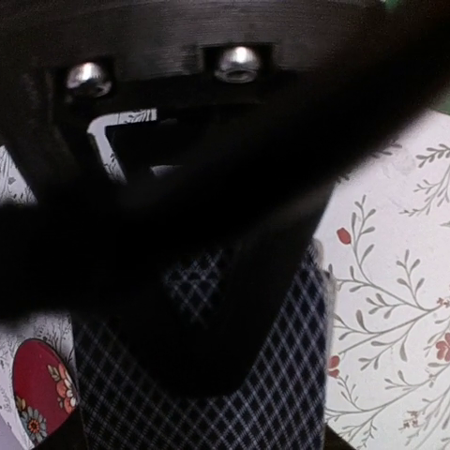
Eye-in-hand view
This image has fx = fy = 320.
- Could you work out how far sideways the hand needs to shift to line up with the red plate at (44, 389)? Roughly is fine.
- 18 centimetres left
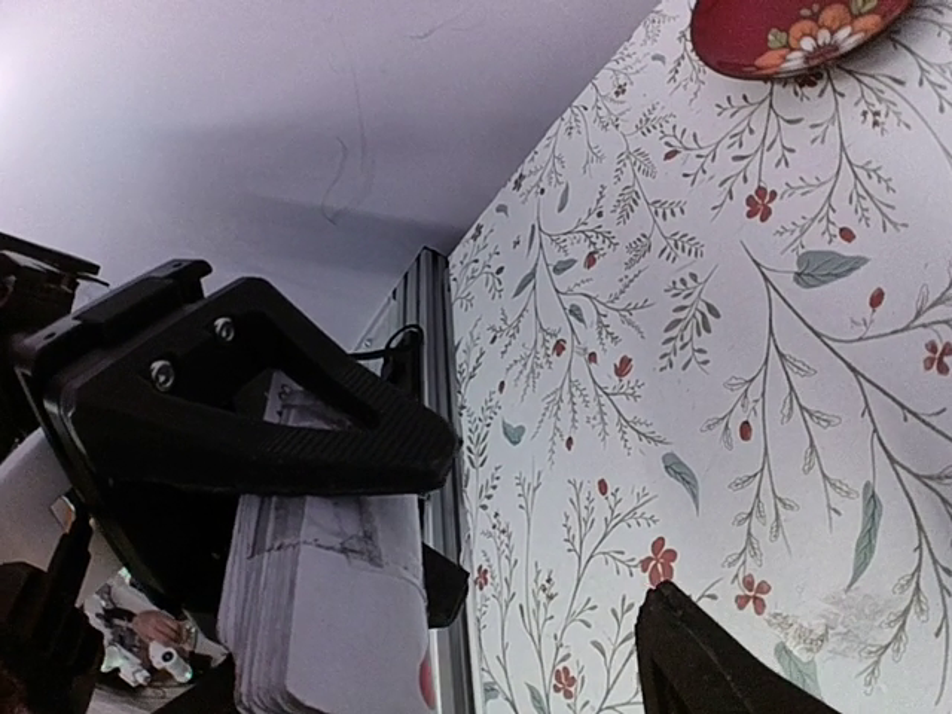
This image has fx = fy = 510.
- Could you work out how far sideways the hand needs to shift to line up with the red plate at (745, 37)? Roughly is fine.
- 15 centimetres right
